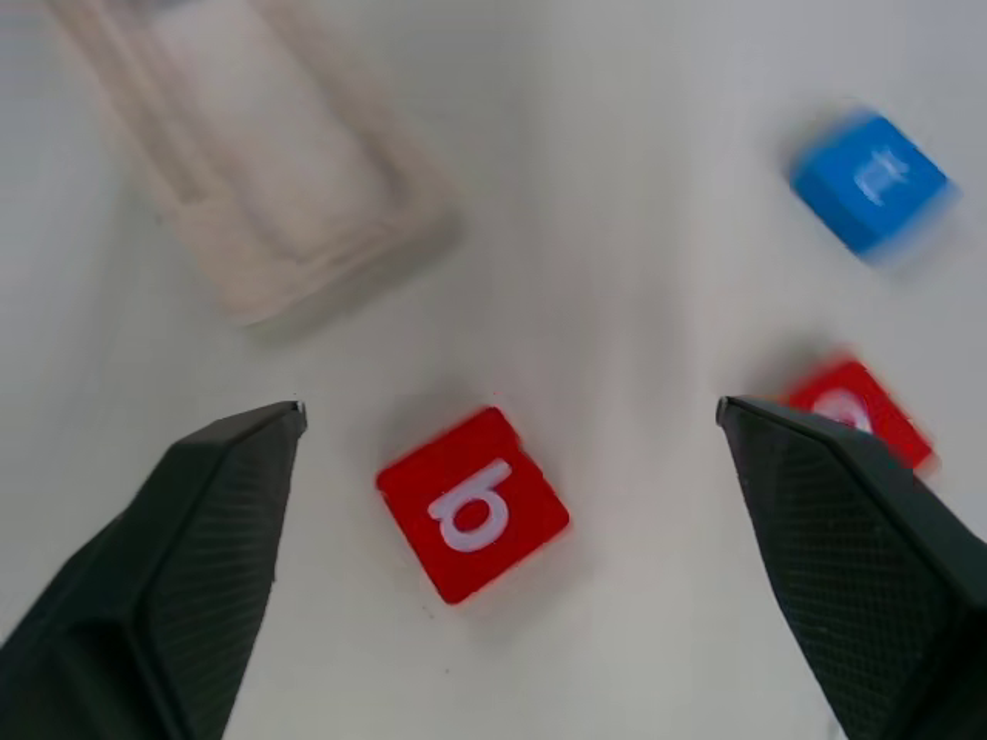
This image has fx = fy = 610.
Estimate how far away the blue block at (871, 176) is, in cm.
17.7
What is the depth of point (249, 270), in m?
0.17
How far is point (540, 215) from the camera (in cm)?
17.8
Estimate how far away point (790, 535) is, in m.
0.08
